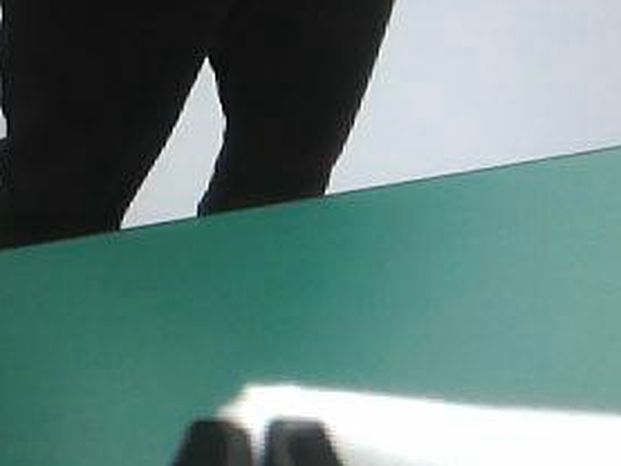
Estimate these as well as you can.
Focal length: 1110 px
quick check: the spot at <525, 146> or the spot at <543, 182> closer to cam?
A. the spot at <525, 146>
B. the spot at <543, 182>

B.

What's the camera depth reading for the spot at <588, 10>?
A. 1.05 metres
B. 3.24 metres
C. 1.53 metres
D. 2.23 metres

D.

Which is further off, the spot at <489, 61> or the spot at <467, 191>?
A. the spot at <489, 61>
B. the spot at <467, 191>

A.

i need the depth for the spot at <592, 99>
A. 1.37 metres
B. 2.03 metres

B.

